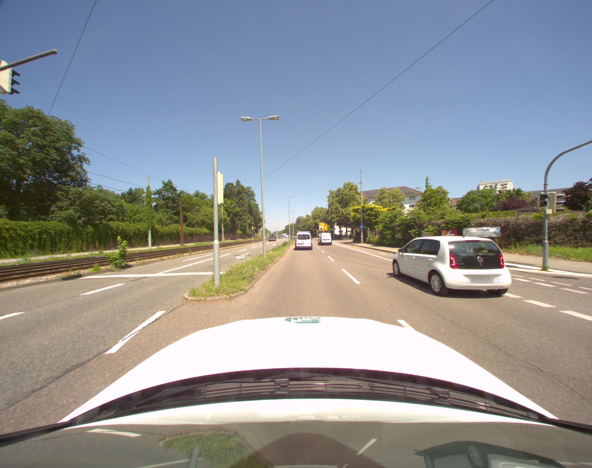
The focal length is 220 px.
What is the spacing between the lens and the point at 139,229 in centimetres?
3079

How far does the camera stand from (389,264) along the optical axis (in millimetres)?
11240

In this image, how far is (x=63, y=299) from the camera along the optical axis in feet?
19.2

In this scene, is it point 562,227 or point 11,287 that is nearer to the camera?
point 11,287

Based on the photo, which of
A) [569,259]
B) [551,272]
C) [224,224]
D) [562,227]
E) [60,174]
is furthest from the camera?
[224,224]

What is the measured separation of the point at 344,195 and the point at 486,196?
38.5 m

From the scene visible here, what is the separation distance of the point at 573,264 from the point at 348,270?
1014cm

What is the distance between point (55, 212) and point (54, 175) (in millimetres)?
5020

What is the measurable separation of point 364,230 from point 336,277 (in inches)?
1169

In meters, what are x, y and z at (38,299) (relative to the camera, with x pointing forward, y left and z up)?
(6.01, 7.10, -1.78)

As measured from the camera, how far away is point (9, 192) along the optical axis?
2090cm

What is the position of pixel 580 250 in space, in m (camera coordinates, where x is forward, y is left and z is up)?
(11.34, -14.38, -0.91)

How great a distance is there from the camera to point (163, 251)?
85.2 ft

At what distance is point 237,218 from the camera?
7326 cm

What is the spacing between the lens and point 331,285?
676 cm

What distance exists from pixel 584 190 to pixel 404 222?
196ft

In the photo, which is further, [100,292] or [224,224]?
[224,224]

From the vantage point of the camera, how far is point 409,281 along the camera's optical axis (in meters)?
7.21

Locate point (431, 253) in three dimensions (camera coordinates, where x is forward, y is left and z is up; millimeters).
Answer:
(6006, -3570, -544)

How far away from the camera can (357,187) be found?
6065 centimetres

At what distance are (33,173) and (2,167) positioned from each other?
3.01 meters

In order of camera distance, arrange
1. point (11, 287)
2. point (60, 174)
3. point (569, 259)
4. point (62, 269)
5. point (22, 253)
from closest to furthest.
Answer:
point (11, 287)
point (569, 259)
point (62, 269)
point (22, 253)
point (60, 174)
